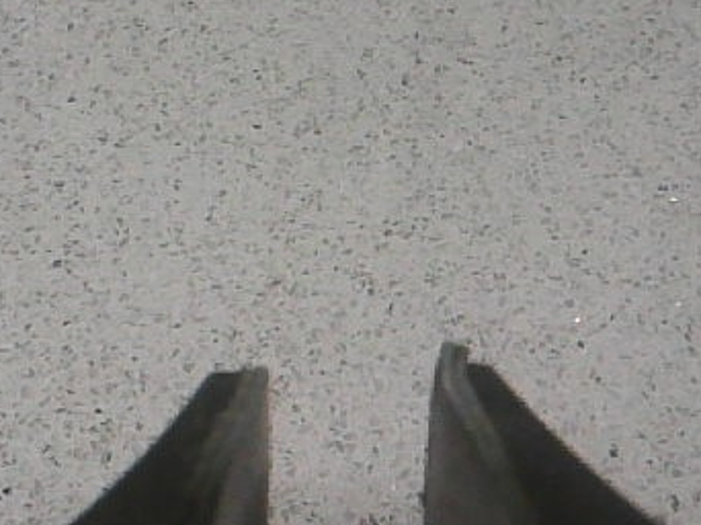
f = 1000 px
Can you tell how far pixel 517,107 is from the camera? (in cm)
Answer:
About 34.6 centimetres.
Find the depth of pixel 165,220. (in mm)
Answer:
About 319 millimetres.
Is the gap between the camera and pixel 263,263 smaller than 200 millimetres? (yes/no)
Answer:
No.
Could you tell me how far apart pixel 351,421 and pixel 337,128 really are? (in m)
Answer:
About 0.104 metres.
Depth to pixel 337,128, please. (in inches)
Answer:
About 13.4 inches.
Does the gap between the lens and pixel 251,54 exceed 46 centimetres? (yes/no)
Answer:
No.
